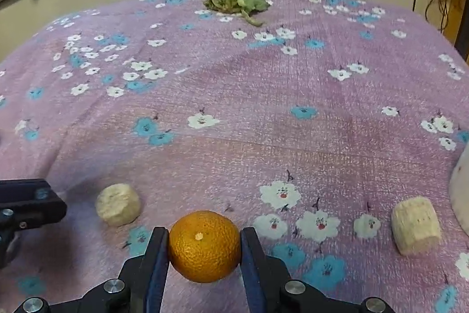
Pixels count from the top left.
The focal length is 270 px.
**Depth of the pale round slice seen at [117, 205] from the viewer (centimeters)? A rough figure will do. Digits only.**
17

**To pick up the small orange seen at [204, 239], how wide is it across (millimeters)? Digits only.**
29

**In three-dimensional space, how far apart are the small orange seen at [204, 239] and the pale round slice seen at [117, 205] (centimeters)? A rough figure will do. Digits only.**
9

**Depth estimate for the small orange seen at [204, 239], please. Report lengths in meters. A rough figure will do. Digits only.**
0.10

